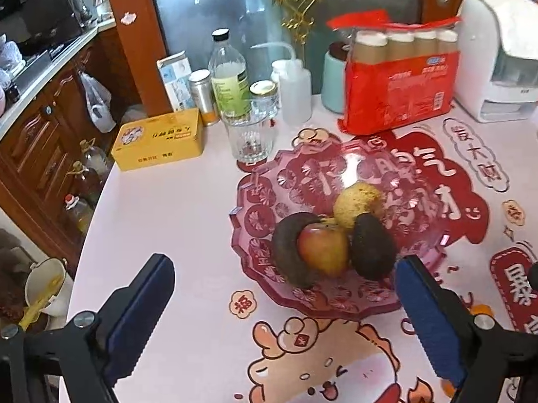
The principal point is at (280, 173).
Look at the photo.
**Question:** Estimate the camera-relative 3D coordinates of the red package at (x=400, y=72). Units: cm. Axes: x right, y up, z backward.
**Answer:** (21.4, 18.8, -48.4)

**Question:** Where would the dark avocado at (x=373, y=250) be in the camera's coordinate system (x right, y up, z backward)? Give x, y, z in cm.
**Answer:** (10.6, -8.3, -32.3)

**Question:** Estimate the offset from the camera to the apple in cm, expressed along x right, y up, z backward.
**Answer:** (4.7, -7.7, -33.8)

